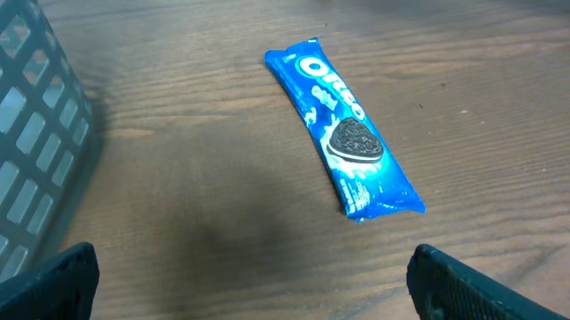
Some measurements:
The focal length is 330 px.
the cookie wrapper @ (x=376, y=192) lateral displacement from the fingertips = 9.4 cm to the right
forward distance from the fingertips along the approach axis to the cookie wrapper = 13.1 cm
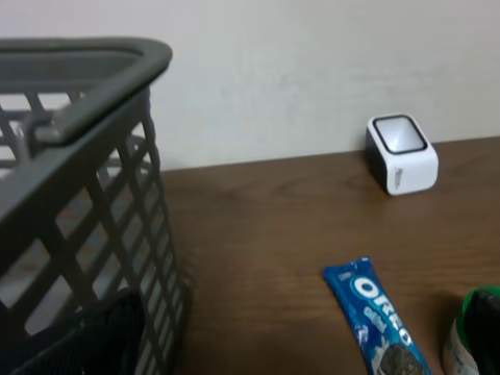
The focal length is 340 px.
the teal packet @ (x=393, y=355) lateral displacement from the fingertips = 8.3 cm to the right
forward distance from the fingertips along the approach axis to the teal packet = 13.5 cm
